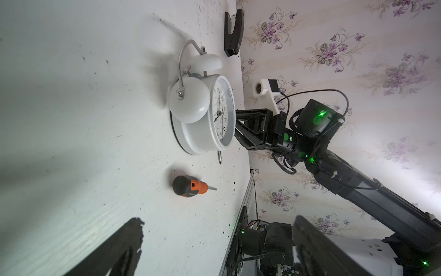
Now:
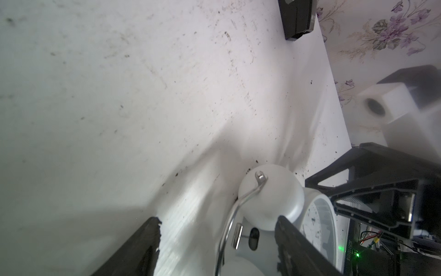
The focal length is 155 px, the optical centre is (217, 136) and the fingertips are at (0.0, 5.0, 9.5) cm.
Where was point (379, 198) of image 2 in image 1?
[252, 122]
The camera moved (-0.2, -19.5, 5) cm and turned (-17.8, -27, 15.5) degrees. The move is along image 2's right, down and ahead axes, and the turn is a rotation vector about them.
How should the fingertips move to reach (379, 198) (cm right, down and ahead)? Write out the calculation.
In image 1: (252, 122)
Lens distortion: small
Corrected for the turn = (252, 122) rotated by (17.8, 27, -15.5) degrees = (339, 33)
Parallax in y = 33 − 198 = -165 px
Pixels from centre = 33 − 136 = -103 px
Depth = (focal length × move down − pixels from centre × move ahead) ÷ parallax = (155 × (-19.5) − (-103) × 5) ÷ (-165) = (-3022.5 − (-515)) ÷ (-165) = -2507.5 ÷ (-165) = 15.2 cm
Right of the camera ≈ 15.9 cm
Down from the camera ≈ 5.7 cm
Offset = (right, down, depth) − fingertips = (15.9, 5.7, 15.2) − (0.0, 5.0, 9.5) = (15.9, 0.7, 5.7) cm
Between the fingers? no
